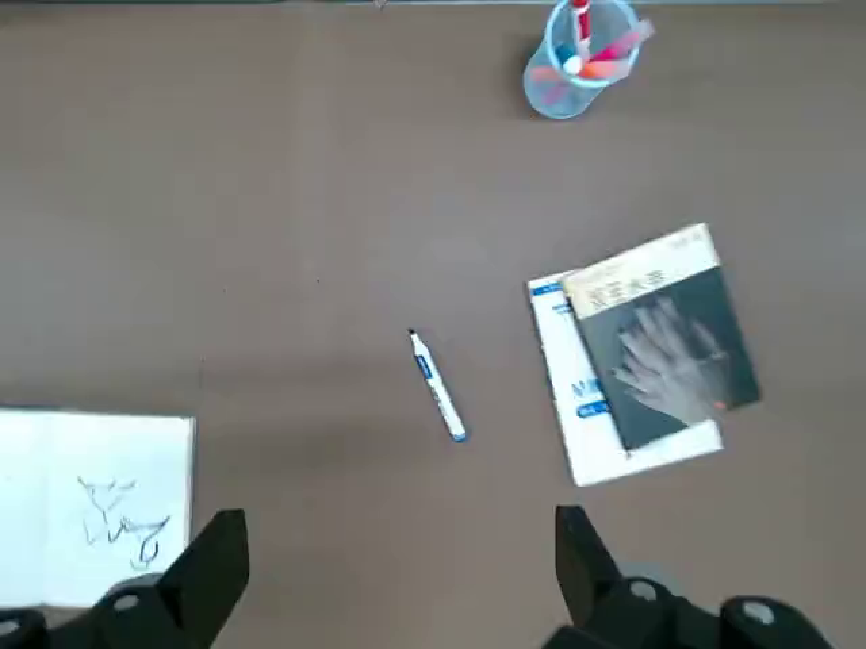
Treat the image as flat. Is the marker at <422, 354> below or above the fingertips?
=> Above.
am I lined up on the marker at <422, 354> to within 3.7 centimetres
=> Yes.
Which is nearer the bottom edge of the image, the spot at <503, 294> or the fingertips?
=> The fingertips.
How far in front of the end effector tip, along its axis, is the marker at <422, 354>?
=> 425 millimetres.
